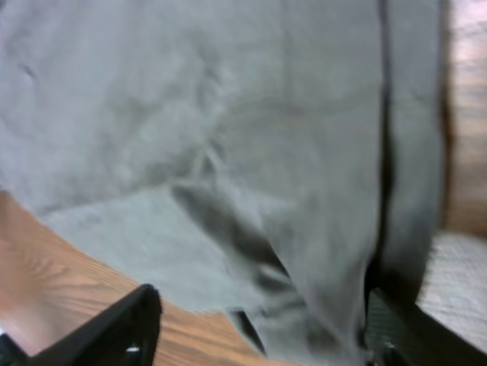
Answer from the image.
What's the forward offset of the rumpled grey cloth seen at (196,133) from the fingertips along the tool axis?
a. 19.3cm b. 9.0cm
b
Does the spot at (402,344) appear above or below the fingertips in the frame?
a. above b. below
b
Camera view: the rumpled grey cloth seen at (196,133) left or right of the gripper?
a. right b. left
b
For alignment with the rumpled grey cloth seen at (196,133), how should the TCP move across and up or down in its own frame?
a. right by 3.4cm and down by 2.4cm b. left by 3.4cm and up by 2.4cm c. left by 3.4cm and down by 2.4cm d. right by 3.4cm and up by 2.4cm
b
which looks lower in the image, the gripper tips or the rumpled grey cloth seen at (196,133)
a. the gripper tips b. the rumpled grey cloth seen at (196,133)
a
